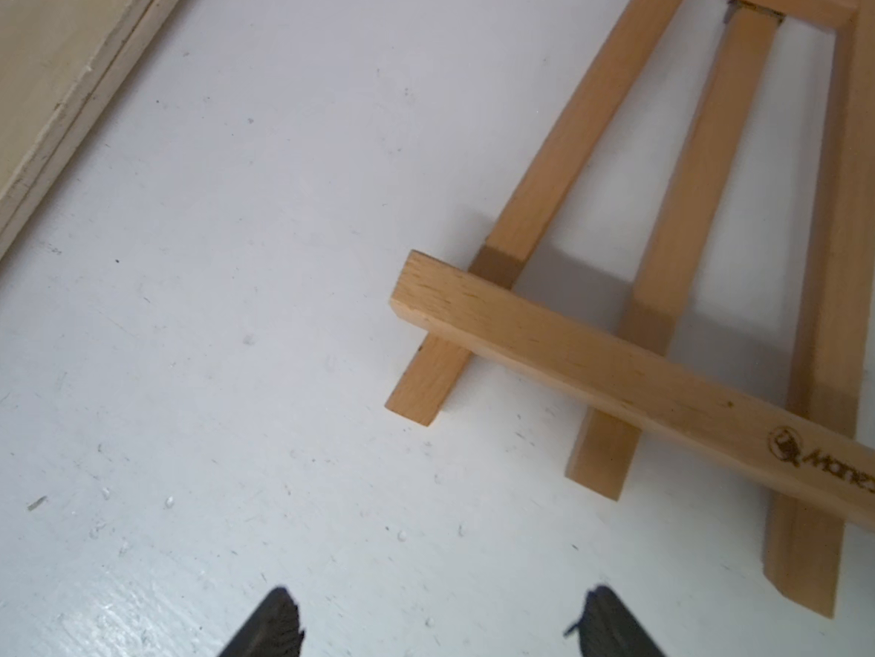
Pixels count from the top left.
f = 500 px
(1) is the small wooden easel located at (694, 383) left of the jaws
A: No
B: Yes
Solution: A
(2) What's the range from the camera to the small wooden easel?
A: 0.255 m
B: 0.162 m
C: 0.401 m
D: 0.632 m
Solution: B
